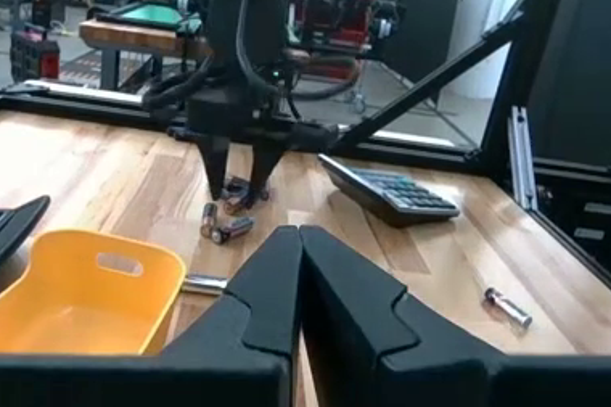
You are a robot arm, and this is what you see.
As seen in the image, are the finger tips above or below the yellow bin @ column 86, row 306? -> In the image, the finger tips are above the yellow bin @ column 86, row 306.
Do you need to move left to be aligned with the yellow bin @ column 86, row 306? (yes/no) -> Yes.
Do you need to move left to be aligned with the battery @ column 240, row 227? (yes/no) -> Yes.
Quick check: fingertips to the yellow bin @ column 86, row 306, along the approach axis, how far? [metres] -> The yellow bin @ column 86, row 306: 0.210 m.
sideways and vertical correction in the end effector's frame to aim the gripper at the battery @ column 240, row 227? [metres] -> To line the gripper up with the battery @ column 240, row 227 in its own frame, it should move 0.027 m to the left and 0.178 m down.
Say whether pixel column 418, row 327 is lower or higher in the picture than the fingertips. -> In the picture, pixel column 418, row 327 appears lower than the fingertips.
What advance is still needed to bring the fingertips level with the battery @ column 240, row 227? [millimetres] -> 357 mm or so.
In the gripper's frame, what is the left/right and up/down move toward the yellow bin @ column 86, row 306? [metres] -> Move 0.130 m to the left and 0.164 m down.
